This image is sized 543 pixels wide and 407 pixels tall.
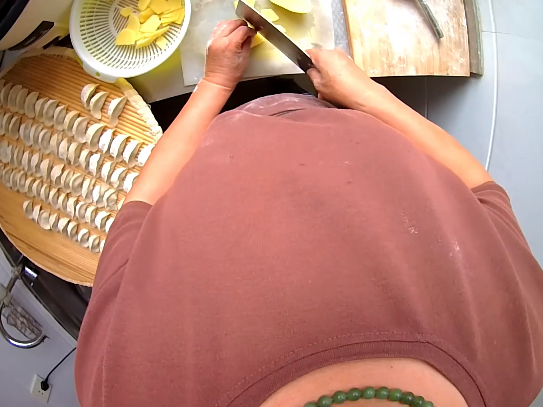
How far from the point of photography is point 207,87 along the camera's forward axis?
1.220ft

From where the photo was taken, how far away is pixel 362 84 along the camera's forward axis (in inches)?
11.61

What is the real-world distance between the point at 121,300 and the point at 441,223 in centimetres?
23.7

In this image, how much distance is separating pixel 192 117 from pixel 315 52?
196 mm

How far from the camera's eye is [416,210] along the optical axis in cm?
16.3

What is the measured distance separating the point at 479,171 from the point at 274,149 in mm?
278

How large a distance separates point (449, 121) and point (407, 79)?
0.759 feet

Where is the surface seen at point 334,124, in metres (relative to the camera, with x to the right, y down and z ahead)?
(0.058, -0.071, 0.227)

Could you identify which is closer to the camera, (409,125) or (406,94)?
(409,125)

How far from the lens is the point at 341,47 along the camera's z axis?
1.443 feet

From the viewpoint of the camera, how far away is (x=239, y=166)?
205 millimetres

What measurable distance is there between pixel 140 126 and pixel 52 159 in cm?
24.4

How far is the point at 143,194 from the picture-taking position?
0.299 meters

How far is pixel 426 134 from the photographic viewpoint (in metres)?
0.290

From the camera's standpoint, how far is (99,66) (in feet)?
1.088

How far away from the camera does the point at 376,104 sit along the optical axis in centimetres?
29.3

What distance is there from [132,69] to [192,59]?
0.376 feet

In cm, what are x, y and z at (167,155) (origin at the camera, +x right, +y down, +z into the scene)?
(-13.6, -6.2, 32.5)

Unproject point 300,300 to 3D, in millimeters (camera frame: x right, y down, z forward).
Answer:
(17, 56, 144)
